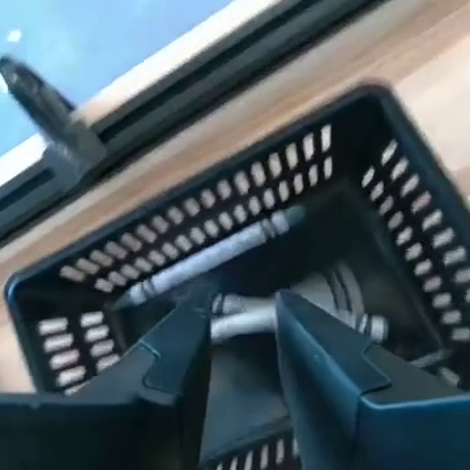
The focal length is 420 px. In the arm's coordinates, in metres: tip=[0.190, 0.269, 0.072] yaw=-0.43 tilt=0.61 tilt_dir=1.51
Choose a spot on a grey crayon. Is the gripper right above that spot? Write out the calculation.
Grey crayon: pixel (274, 226)
Going straight down, the gripper lands at: (275, 318)
Offset right in the picture ≈ 0.002 m
Offset up in the picture ≈ 0.038 m
Picture right, in the arm's axes = (cos(yaw), sin(yaw)) = (cos(-0.43), sin(-0.43)) = (0.909, -0.417)
Picture up, in the arm's axes = (-sin(yaw), cos(yaw)) = (0.417, 0.909)
Move = offset right * picture right + offset up * picture up = 0.002 * (0.909, -0.417) + 0.038 * (0.417, 0.909) = (0.018, 0.034) m
Target = tip + move = (0.190, 0.269) + (0.018, 0.034) = (0.208, 0.303) m
Distance to move = sqrt(0.018^2 + 0.034^2) = 0.038 m
Lined up (within 0.02 m)? 0.038 >= 0.02, so no
